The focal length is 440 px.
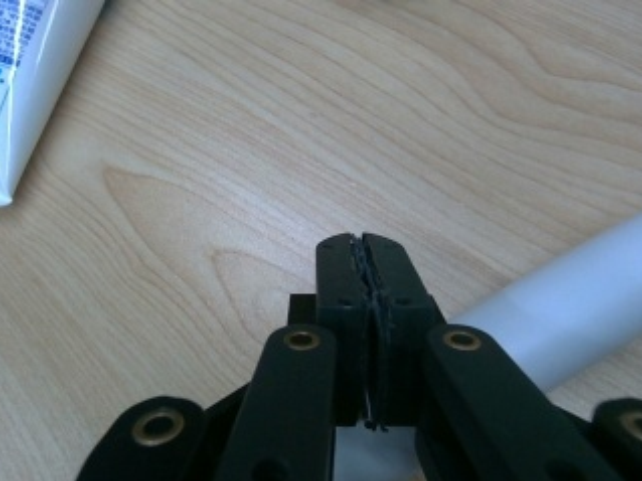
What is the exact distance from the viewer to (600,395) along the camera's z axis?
4.13 inches

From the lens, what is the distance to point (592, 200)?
128 millimetres

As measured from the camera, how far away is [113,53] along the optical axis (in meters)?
0.18

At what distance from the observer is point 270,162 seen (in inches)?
5.83

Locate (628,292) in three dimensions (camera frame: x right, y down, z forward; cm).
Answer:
(7.7, 1.3, 10.9)

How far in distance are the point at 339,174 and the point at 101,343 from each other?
8.9 cm

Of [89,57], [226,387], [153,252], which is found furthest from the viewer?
[89,57]

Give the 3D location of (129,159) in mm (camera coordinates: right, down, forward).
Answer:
(-69, -29, 157)

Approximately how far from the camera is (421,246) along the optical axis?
5.07 inches

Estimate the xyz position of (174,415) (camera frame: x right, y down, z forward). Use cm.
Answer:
(-2.0, 2.3, 5.8)

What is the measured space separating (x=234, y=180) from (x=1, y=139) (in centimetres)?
8.4

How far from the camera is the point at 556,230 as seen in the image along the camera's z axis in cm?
12.6

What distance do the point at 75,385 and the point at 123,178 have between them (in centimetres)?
7.0

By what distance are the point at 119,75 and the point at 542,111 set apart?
0.16 metres

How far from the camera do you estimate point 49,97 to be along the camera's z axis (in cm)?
16.3

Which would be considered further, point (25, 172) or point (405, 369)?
point (25, 172)

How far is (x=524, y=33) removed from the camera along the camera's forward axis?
6.17 inches

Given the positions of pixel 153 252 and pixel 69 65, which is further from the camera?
pixel 69 65

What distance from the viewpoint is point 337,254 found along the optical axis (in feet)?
0.31

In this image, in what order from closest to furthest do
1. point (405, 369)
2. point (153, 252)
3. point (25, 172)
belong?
point (405, 369) < point (153, 252) < point (25, 172)

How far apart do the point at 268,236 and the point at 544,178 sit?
0.283ft

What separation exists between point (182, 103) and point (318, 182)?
65mm

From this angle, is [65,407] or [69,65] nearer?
[65,407]
